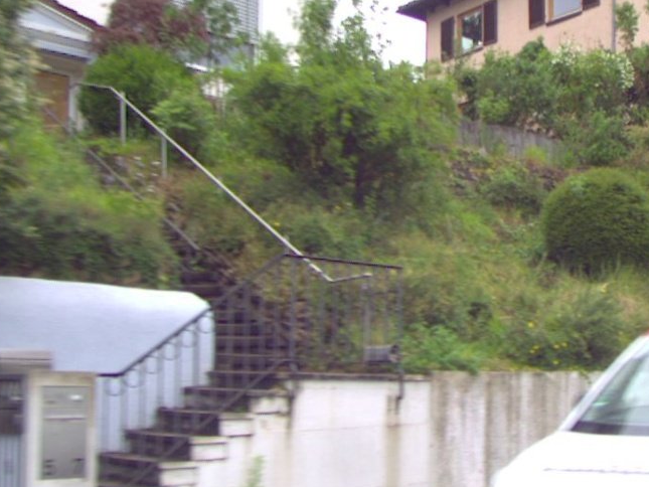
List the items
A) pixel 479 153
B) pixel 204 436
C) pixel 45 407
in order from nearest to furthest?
1. pixel 45 407
2. pixel 204 436
3. pixel 479 153

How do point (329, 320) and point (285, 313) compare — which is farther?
point (285, 313)

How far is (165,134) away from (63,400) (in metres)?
6.80

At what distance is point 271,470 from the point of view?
7640 mm

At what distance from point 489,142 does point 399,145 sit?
16.6 feet

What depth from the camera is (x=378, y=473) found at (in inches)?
325

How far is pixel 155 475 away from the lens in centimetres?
722

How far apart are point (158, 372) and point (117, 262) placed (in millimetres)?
1016

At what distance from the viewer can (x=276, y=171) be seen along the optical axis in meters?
12.8

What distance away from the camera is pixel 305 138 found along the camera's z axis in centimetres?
1216

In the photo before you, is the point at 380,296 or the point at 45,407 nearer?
the point at 45,407

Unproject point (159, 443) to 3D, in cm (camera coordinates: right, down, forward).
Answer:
(-128, 150, 774)

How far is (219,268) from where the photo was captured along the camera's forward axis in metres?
10.9

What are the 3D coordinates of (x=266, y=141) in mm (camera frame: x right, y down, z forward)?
(-788, -1325, 13943)

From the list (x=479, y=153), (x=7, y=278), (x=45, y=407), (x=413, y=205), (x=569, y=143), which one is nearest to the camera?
(x=45, y=407)

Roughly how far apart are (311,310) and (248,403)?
88 cm

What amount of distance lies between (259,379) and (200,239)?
3.58 m

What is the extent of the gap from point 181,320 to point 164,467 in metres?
1.70

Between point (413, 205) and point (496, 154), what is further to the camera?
point (496, 154)

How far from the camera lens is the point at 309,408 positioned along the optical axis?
790cm

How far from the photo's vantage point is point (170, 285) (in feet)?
33.7

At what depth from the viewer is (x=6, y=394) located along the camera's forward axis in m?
7.07

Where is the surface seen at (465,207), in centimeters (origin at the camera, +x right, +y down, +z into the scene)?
(199, -47, 1405)
